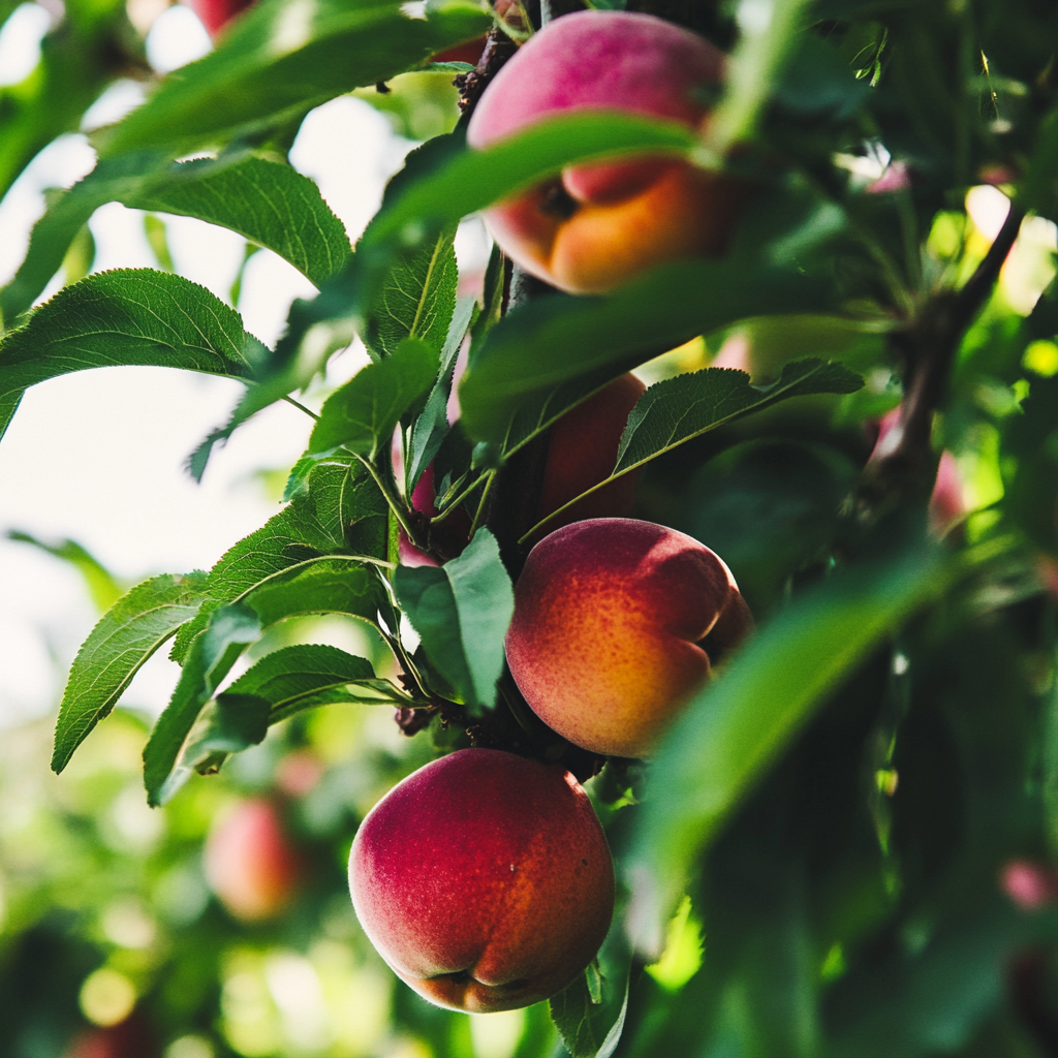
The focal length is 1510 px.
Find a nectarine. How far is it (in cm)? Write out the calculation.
Pixel: (619, 192)
Endpoints: (607, 12), (609, 288)
Apparent span = √((609 - 607)² + (288 - 12)²) = 276 px
True span ≈ 6.6 cm
Depth = focal length × true span / apparent span = 1510 × 6.6 / 276 = 36.1 cm
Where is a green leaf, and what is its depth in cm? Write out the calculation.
Pixel: (758, 718)
Endpoints: (628, 925), (914, 550)
Apparent span = √((914 - 628)² + (925 - 550)²) = 472 px
True span ≈ 8.6 cm
Depth = focal length × true span / apparent span = 1510 × 8.6 / 472 = 27.5 cm
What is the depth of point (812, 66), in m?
0.330
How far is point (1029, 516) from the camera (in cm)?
31.1
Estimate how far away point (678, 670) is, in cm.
41.8
